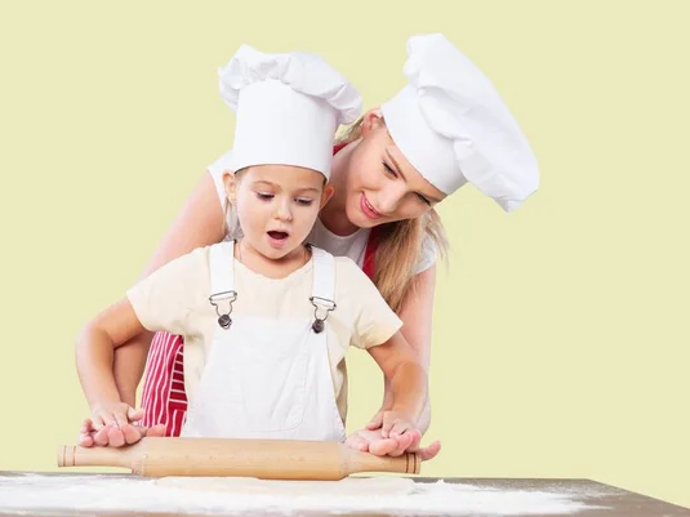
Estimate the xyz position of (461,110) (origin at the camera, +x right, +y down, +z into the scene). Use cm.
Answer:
(29, -37, 312)

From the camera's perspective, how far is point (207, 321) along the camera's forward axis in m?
3.14

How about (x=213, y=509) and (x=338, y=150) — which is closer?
(x=213, y=509)

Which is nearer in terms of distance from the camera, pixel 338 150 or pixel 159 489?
pixel 159 489

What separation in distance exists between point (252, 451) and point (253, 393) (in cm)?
35

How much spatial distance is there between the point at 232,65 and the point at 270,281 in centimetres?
56

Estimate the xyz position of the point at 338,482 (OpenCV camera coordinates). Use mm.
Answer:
(-14, 502, 2821)

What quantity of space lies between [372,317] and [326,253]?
205 mm

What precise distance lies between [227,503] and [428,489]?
0.56 m

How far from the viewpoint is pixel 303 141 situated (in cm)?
307

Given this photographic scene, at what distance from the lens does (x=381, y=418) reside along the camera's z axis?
301cm

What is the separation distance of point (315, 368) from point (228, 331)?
23 centimetres

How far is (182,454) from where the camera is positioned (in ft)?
9.12

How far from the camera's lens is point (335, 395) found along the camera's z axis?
10.6 feet

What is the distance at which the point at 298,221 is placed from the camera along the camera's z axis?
3.06 meters

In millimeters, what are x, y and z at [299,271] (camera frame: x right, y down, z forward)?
(-114, 33, 3179)

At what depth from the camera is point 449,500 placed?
2630 mm

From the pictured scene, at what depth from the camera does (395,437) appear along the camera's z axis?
2.88 metres

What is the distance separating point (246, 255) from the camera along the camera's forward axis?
3.19 m

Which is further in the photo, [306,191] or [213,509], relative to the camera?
[306,191]

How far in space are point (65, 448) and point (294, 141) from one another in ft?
2.97
